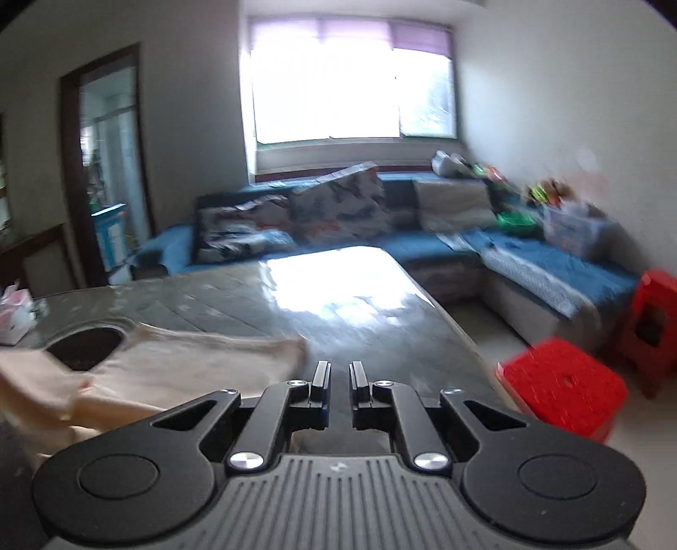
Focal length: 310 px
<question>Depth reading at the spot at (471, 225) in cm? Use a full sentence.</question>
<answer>Seen from the camera, the spot at (471, 225) lies at a depth of 200cm.</answer>
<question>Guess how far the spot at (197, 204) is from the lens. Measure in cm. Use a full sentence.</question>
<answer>The spot at (197, 204) lies at roughly 198cm from the camera.</answer>
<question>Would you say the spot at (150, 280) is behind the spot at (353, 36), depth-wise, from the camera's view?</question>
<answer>No.</answer>
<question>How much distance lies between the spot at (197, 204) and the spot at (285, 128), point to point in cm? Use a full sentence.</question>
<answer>The straight-line distance between the spot at (197, 204) and the spot at (285, 128) is 122cm.</answer>
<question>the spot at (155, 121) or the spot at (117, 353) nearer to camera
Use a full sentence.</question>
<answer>For the spot at (155, 121) versus the spot at (117, 353), closer to the camera is the spot at (117, 353).</answer>
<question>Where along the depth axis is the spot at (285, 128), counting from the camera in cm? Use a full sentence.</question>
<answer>Relative to the camera, the spot at (285, 128) sits at a depth of 261cm.</answer>
